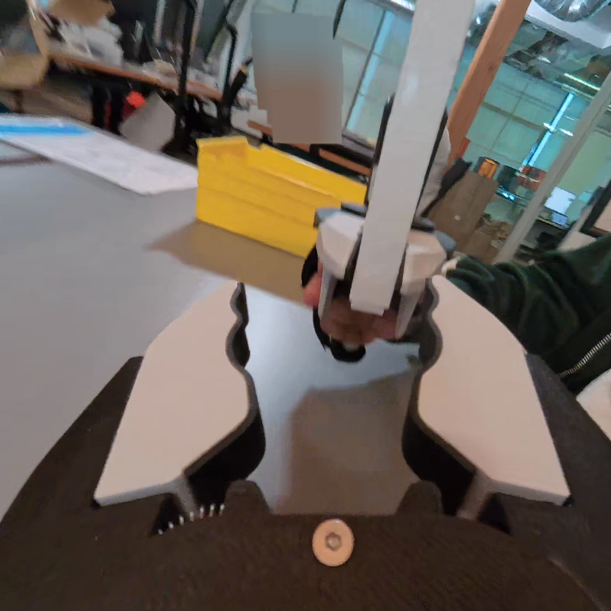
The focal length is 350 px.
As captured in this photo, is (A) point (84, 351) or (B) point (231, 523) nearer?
(B) point (231, 523)

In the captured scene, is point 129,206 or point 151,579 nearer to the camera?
point 151,579

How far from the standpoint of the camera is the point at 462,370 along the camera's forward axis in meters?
0.081

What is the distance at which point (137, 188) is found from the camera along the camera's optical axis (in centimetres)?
53.9

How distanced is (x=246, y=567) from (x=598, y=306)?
1.451 ft

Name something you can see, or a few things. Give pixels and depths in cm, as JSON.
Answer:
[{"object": "bar", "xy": [418, 106], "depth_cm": 12.7}]

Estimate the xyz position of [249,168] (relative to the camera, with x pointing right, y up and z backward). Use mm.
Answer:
(-69, 177, -457)

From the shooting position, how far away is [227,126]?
151.54 inches

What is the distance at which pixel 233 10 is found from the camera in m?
1.351

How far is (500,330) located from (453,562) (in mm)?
65

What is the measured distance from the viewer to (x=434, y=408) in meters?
0.072

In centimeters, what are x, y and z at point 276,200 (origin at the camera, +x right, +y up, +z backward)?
(-3.6, 14.2, -47.2)

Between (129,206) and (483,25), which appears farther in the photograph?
(483,25)

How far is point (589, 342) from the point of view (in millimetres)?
335

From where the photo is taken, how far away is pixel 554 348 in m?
0.368

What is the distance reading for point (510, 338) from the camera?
89 millimetres

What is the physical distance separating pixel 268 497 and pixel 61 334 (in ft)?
0.586
